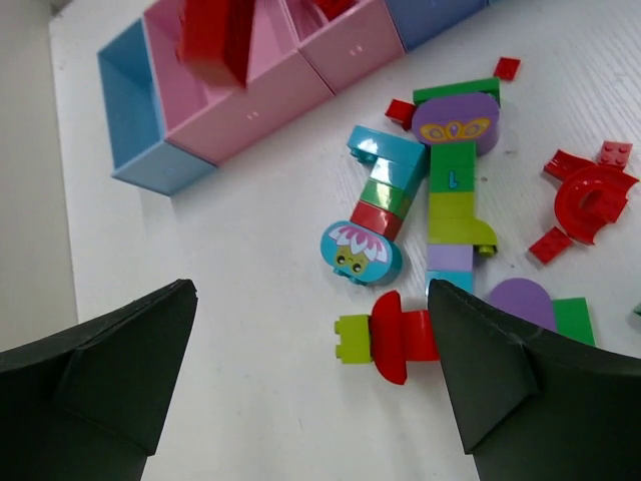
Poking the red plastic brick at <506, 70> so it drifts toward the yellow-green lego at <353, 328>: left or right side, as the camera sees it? right
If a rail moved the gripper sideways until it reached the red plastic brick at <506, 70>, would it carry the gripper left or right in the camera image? right
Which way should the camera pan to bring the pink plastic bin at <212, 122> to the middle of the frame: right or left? left
